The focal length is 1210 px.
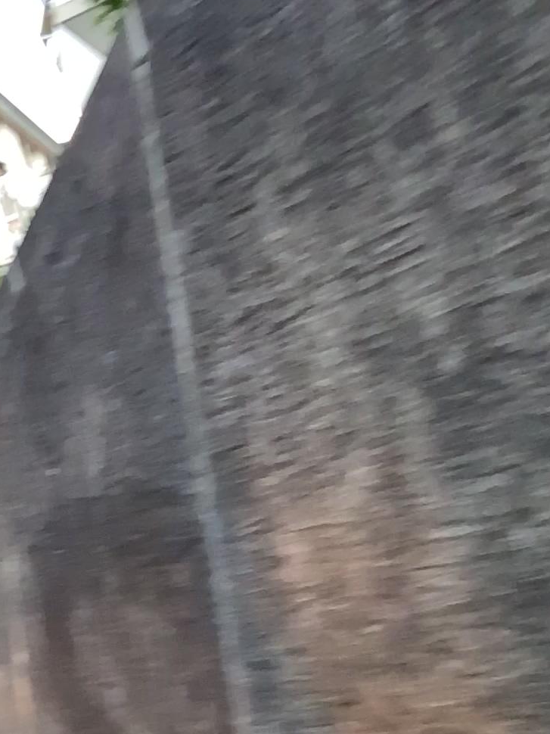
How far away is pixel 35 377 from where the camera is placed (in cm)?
443

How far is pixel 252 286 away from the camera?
8.80 feet

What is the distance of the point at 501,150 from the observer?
2.07 metres

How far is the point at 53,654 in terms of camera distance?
4441 mm

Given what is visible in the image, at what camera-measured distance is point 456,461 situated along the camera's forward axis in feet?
7.05

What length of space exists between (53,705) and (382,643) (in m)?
2.57

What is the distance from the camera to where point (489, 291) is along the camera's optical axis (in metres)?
2.09

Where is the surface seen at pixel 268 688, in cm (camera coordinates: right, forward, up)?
(-1, 264, -71)

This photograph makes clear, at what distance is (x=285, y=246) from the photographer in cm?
257

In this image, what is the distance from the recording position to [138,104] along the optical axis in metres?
3.15

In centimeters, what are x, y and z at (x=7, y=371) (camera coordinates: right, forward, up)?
(-110, 493, -2)

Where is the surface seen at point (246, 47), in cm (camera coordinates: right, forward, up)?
(-7, 269, 69)

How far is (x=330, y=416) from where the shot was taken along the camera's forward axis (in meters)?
2.45

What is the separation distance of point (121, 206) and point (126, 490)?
0.80m
